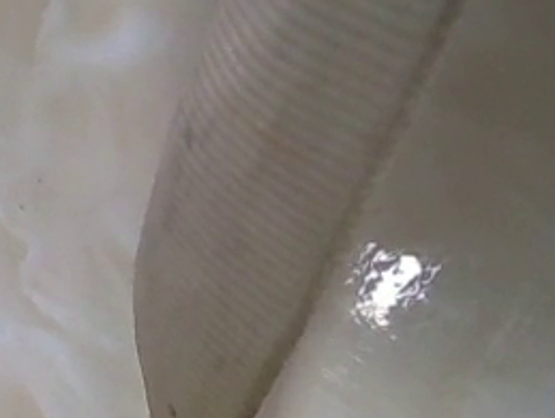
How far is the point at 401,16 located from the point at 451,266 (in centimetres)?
3.3

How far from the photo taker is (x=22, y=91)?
4.22 inches

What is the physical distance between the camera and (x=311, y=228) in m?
0.083

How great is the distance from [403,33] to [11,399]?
11.0 cm

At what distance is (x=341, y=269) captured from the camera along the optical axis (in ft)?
0.343

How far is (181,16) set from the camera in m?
0.092

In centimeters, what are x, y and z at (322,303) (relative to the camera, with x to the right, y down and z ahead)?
(0.5, 1.2, 10.9)

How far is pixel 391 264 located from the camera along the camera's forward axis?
0.332 feet

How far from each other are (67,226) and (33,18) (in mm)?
32

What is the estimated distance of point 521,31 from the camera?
0.262ft

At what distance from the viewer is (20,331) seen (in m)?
0.139

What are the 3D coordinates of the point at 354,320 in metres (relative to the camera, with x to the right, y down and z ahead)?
(0.009, 0.014, 0.109)

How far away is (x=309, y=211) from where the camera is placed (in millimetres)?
82

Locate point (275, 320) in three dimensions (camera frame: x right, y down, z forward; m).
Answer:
(0.000, 0.011, 0.084)

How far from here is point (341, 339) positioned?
0.365ft
